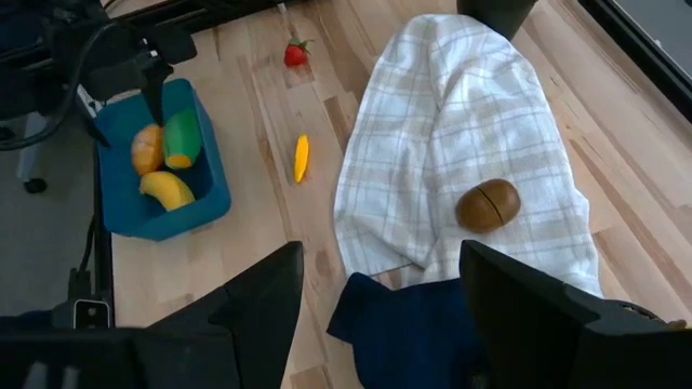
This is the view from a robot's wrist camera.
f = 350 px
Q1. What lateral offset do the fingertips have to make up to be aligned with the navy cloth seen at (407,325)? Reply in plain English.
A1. Relative to the jaws, the side-to-side position of the navy cloth seen at (407,325) is 0.039m right.

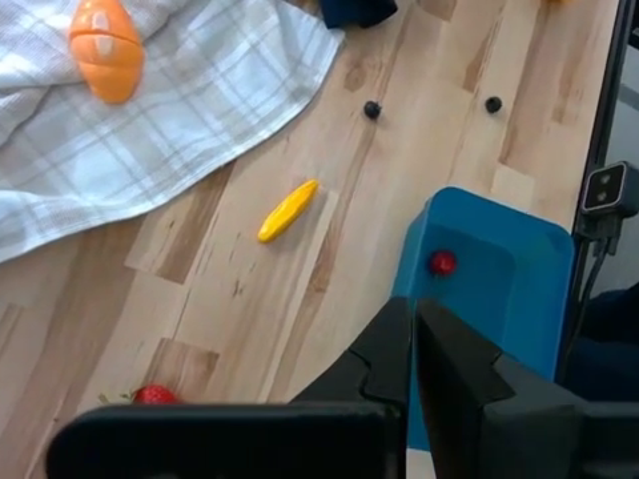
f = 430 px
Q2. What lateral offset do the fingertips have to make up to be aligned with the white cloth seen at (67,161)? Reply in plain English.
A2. Relative to the jaws, the side-to-side position of the white cloth seen at (67,161) is 0.239m left.

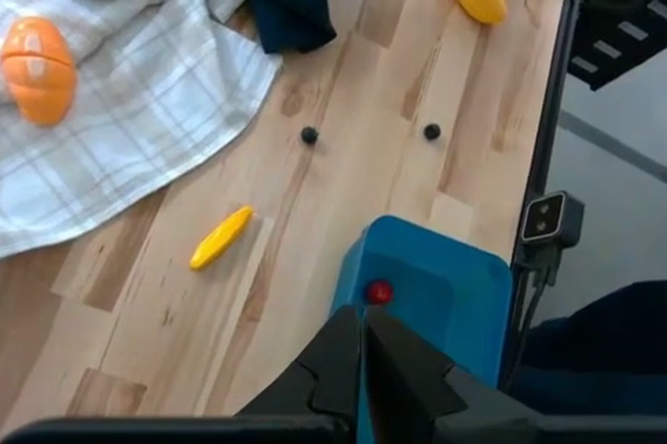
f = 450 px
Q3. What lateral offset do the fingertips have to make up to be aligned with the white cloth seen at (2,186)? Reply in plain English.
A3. Relative to the jaws, the side-to-side position of the white cloth seen at (2,186) is 0.243m left.

